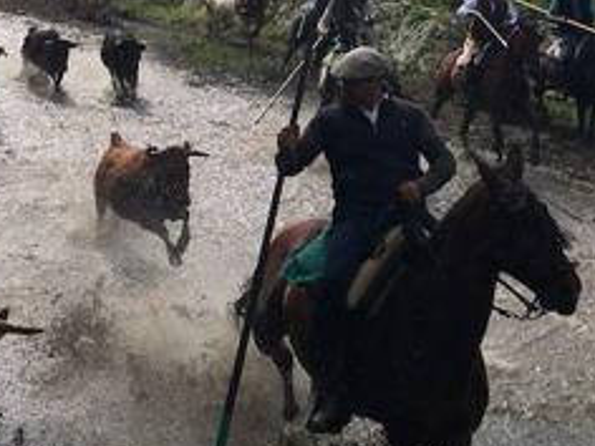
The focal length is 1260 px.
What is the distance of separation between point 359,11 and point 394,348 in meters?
12.9

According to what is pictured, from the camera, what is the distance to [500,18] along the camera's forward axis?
64.0ft

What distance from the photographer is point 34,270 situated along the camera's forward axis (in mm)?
12145

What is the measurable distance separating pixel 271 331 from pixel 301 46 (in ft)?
53.8

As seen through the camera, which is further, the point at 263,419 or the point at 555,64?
the point at 555,64

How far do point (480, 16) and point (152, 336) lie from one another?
1000 cm

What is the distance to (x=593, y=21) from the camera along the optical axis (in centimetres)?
2015

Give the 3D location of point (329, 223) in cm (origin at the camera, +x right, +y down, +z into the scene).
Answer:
(21, 0, 831)

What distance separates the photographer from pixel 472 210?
21.0 ft

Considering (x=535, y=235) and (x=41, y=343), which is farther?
(x=41, y=343)

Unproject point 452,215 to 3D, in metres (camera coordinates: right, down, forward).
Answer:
(0.81, -0.04, 6.55)

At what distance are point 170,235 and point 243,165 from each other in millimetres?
4033

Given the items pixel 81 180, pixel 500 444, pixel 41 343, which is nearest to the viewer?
pixel 500 444

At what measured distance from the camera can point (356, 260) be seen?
23.6 feet

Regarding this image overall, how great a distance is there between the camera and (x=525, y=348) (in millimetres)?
10693

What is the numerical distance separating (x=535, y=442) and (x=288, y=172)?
296 centimetres

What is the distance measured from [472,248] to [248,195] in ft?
30.3

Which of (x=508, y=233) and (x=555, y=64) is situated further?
(x=555, y=64)

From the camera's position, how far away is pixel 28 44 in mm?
22723

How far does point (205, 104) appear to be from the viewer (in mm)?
21934

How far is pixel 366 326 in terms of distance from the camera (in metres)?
7.00

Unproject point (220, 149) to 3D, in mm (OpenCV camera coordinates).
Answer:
(-1062, -1030, 18071)

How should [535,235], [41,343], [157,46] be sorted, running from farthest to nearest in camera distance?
[157,46]
[41,343]
[535,235]
